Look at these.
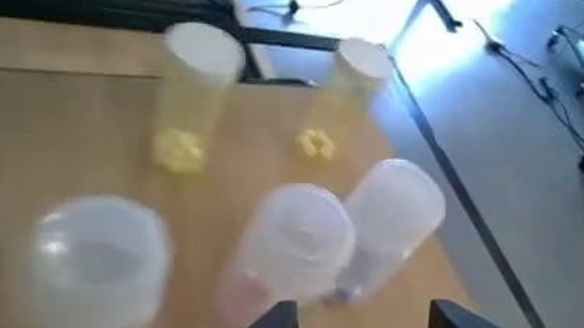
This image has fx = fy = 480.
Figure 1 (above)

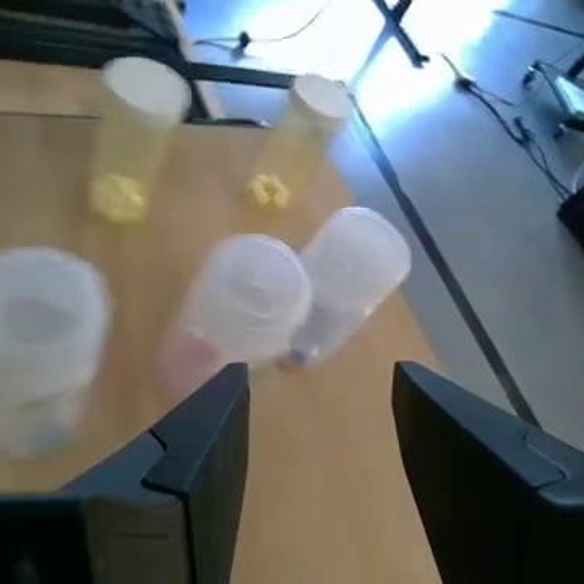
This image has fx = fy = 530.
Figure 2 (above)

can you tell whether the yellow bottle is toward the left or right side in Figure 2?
left

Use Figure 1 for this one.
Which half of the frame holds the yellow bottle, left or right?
left

